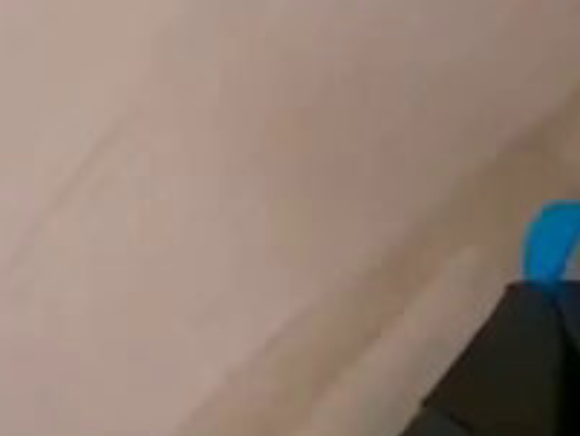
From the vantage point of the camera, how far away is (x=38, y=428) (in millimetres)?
153

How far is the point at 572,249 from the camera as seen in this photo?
0.386ft

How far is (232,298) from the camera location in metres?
0.137

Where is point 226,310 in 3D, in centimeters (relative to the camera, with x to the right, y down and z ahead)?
(-0.8, 1.3, 13.8)

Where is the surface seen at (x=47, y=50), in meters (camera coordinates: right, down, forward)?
(-0.033, -0.023, 0.137)

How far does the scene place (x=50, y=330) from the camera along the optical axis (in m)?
0.148

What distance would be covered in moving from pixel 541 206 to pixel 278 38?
0.135ft

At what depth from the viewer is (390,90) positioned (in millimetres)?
122

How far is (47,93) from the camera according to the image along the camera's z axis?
138 millimetres

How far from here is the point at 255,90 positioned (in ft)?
0.420

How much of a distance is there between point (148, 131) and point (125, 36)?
0.044 ft

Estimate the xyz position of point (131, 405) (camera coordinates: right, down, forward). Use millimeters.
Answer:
(-23, 28, 147)

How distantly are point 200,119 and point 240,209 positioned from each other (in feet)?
0.044

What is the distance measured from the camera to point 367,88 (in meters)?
0.123

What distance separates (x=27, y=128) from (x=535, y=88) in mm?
72

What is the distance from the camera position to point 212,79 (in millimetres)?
130
